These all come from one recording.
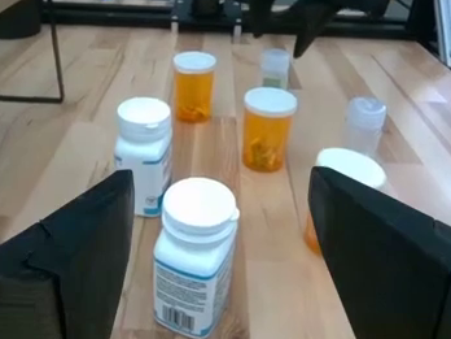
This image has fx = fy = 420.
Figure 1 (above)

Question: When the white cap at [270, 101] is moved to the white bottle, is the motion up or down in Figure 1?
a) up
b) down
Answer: b

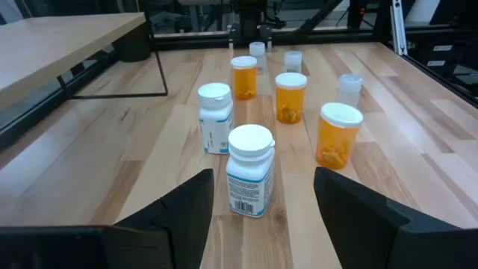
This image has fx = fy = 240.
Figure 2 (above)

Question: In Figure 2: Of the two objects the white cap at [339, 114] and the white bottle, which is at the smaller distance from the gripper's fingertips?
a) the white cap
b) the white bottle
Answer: b

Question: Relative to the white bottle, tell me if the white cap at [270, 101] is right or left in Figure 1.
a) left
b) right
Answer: b

